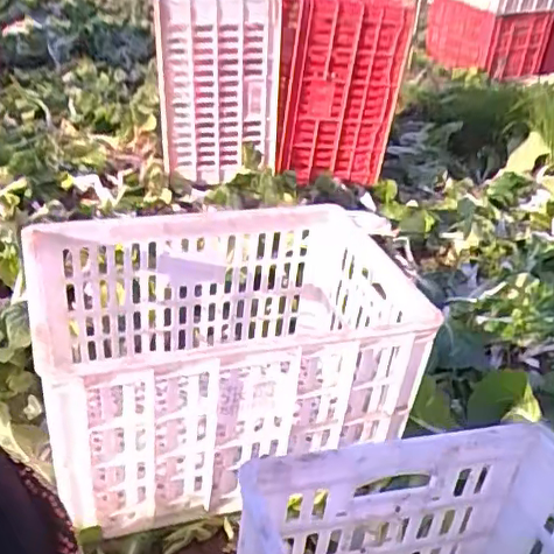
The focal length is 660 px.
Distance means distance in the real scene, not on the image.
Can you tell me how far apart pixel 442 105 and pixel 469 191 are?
2.157 ft

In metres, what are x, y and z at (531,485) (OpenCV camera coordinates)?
(0.267, 0.220, 0.694)

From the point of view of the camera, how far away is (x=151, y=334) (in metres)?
1.077

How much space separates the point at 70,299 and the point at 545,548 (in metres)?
0.734

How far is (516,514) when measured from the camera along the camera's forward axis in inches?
28.30

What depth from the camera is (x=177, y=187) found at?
5.673ft

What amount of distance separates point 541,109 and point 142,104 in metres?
1.232

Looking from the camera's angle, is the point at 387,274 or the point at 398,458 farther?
the point at 387,274

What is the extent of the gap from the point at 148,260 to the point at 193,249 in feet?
0.238

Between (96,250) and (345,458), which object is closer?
(345,458)

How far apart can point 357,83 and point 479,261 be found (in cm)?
53.6

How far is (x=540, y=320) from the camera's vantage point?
1.258m

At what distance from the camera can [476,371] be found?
1.178m

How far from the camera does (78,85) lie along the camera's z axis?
7.296 feet

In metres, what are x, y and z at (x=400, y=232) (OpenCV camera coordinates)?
(0.294, -0.104, 1.602)

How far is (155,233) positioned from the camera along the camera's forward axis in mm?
985

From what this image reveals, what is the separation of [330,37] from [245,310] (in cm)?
75.0

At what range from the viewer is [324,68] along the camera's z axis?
1.694 m

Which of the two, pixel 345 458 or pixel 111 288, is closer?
pixel 345 458

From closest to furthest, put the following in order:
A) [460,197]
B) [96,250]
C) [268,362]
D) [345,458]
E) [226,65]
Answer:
1. [345,458]
2. [268,362]
3. [96,250]
4. [226,65]
5. [460,197]

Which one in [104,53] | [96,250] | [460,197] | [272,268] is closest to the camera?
[96,250]

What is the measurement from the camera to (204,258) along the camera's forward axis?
3.396 ft

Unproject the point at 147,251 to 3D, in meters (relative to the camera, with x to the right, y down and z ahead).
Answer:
(-0.198, -0.039, 1.006)
